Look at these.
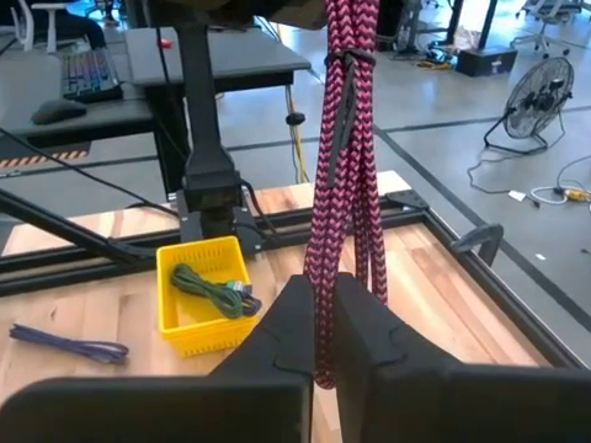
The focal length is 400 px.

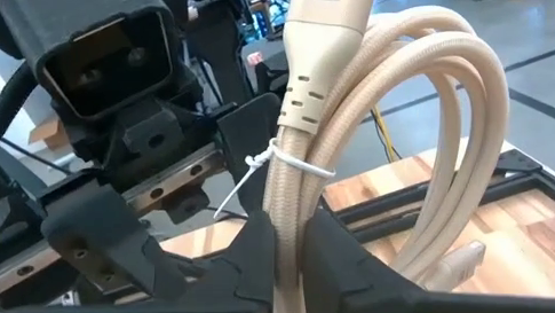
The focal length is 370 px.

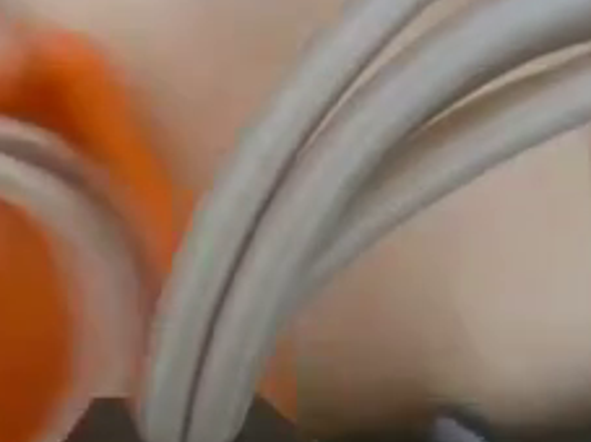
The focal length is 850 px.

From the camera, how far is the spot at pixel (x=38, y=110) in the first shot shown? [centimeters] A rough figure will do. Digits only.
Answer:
91
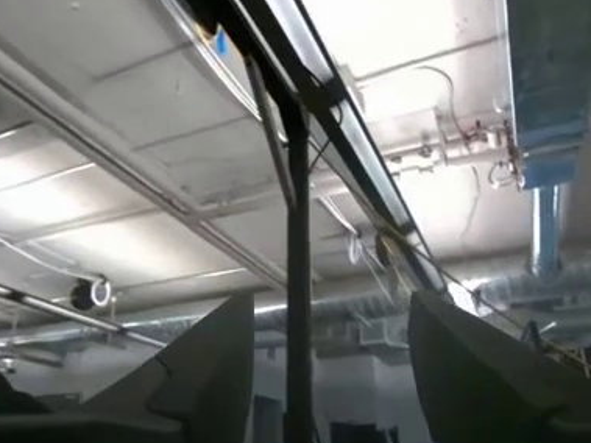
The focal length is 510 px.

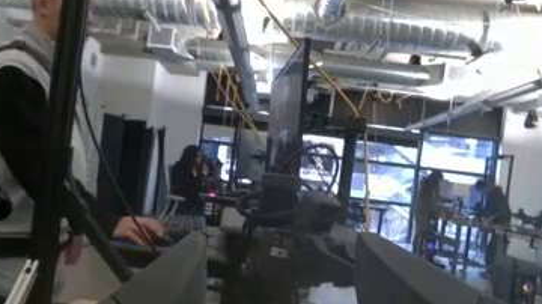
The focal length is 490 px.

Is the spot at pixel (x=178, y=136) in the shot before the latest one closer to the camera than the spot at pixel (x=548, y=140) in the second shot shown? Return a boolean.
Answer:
false
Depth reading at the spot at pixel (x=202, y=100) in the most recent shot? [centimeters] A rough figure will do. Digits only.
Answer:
552
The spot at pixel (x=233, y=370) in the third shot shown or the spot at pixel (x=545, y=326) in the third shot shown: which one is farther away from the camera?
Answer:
spot at pixel (x=545, y=326) in the third shot shown
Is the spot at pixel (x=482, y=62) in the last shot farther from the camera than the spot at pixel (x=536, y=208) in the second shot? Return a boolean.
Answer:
true
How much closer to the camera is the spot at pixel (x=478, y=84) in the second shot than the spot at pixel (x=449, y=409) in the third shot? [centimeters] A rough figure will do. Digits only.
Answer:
17
